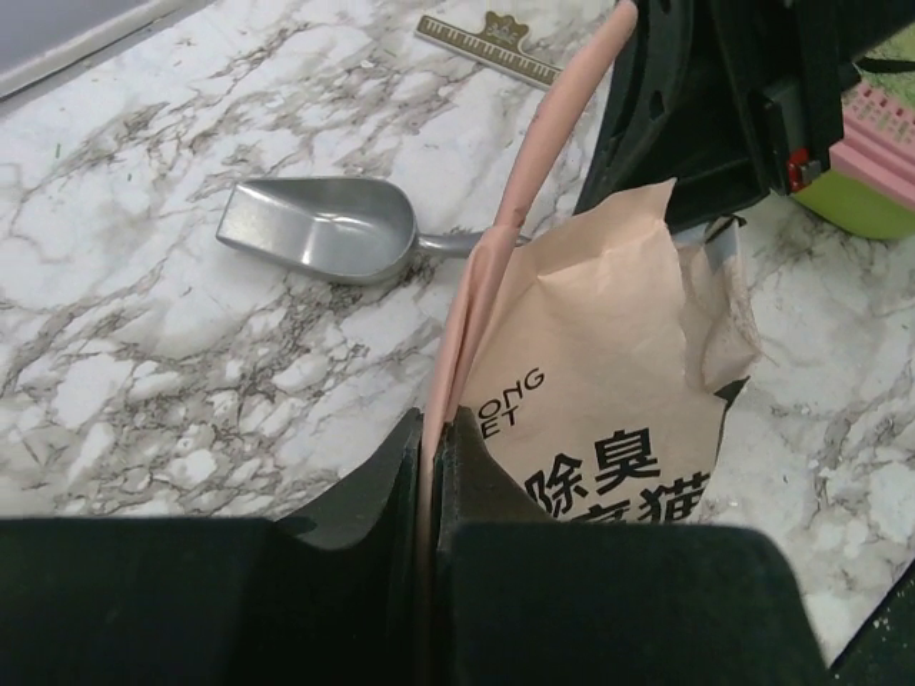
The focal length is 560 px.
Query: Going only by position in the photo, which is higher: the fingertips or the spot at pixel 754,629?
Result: The fingertips are higher in the photo.
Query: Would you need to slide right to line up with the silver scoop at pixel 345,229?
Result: No
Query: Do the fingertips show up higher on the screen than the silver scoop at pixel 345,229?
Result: No.
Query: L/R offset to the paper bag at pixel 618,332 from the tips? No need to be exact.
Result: Probably 0.05 meters right.
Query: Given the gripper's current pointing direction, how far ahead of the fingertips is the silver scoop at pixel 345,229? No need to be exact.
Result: Approx. 0.26 meters.
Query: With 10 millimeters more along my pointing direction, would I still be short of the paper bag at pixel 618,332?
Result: Yes
